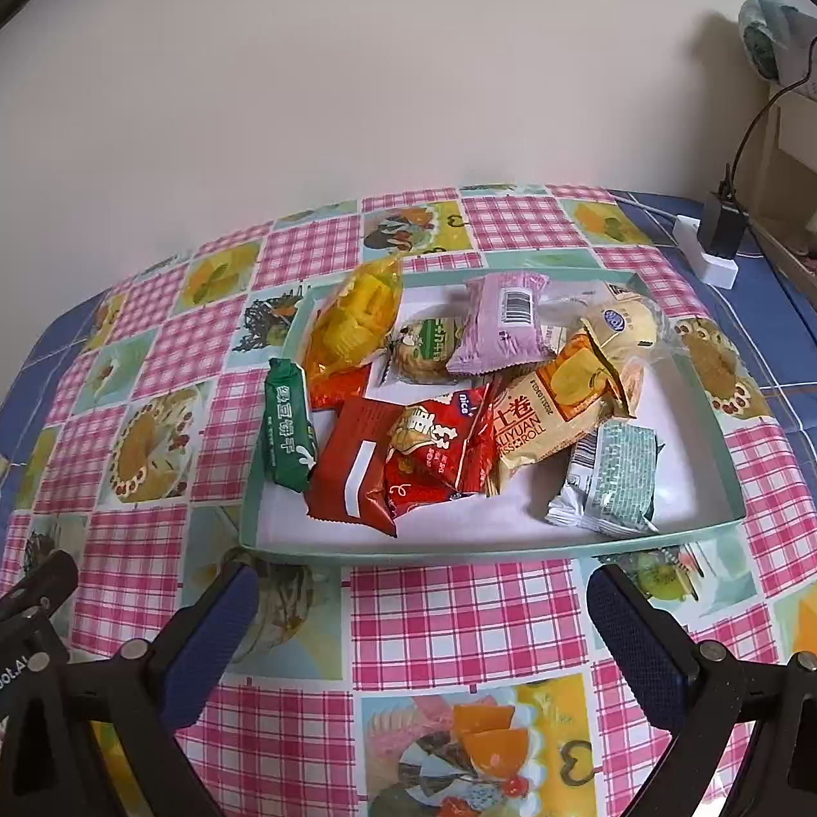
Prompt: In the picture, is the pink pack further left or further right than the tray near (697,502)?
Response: left

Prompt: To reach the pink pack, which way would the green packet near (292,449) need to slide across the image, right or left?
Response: right

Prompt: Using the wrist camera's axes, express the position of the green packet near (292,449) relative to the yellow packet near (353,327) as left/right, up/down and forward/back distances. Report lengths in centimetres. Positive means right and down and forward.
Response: -2.9, +7.9, -3.0

